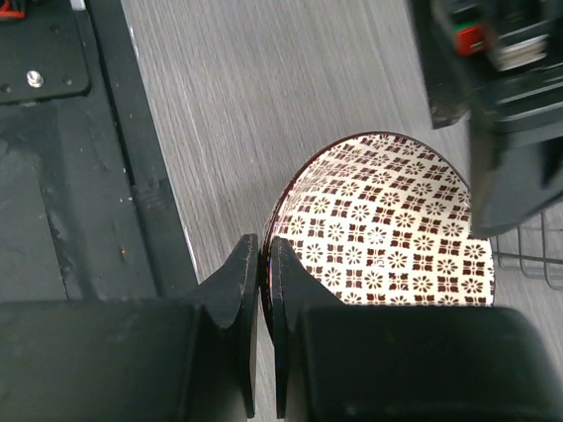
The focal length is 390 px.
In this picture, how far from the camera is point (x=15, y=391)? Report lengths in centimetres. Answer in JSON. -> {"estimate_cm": 2.9}
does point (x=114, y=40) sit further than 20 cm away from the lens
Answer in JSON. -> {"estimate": true}
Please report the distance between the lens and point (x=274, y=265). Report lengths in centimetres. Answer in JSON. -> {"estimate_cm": 11.5}
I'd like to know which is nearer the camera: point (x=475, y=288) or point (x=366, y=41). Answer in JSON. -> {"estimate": "point (x=475, y=288)"}
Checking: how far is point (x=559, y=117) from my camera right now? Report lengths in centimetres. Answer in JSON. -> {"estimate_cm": 9.1}
